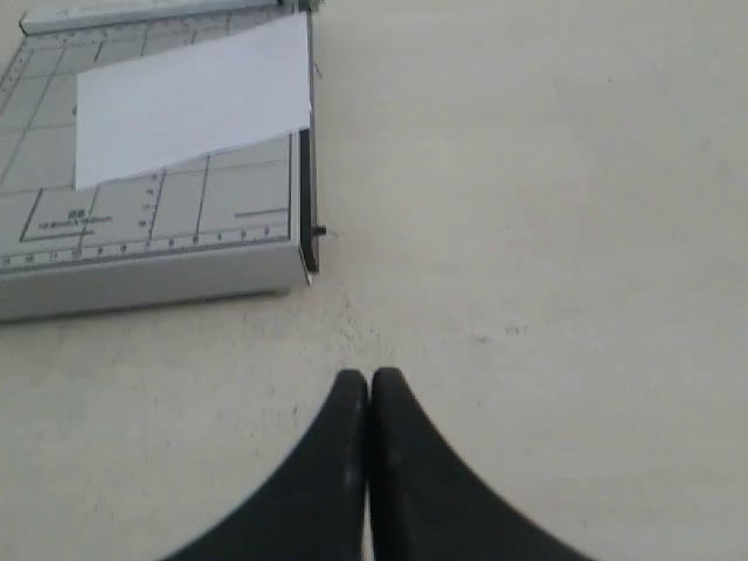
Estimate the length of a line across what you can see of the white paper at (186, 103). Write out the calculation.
Real size ≈ 12.4 cm
Edges: (77, 133), (308, 70)
Size in the image = √((308 - 77)² + (133 - 70)²) = 239 px
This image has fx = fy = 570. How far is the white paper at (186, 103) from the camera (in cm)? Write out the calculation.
Distance = focal length × real size / size in the image = 570 × 12.4 / 239 = 29.6 cm
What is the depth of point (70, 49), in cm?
35.4
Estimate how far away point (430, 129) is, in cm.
33.3
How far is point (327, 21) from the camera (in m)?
0.42
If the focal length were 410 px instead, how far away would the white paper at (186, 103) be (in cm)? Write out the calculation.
Distance = focal length × real size / size in the image = 410 × 12.4 / 239 = 21.3 cm
